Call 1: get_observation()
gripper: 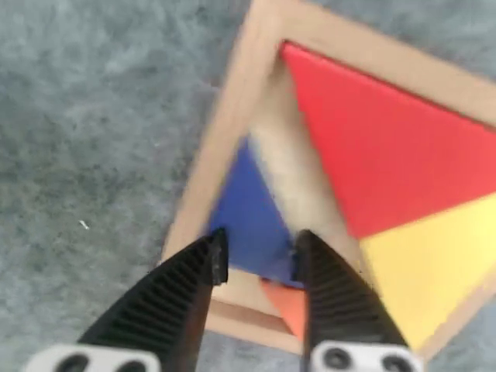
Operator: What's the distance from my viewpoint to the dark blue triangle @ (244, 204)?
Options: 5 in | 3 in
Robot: 5 in
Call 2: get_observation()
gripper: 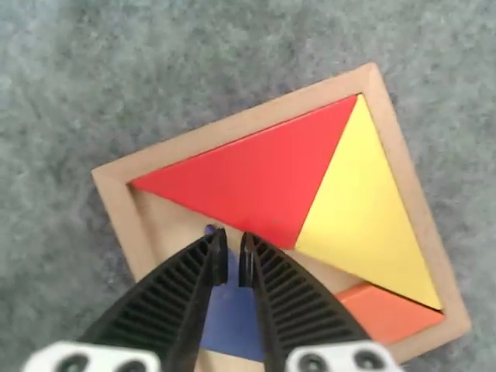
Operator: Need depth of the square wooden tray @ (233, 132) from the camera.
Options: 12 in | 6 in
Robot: 6 in
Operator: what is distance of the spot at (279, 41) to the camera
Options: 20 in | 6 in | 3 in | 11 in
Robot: 6 in
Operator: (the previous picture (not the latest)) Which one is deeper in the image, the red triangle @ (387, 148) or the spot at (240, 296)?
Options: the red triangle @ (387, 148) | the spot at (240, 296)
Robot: the spot at (240, 296)
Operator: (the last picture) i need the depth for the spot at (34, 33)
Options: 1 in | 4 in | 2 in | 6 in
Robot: 6 in
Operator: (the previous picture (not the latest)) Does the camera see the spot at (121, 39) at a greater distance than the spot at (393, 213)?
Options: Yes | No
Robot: No
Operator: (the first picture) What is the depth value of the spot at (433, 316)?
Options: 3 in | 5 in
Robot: 5 in
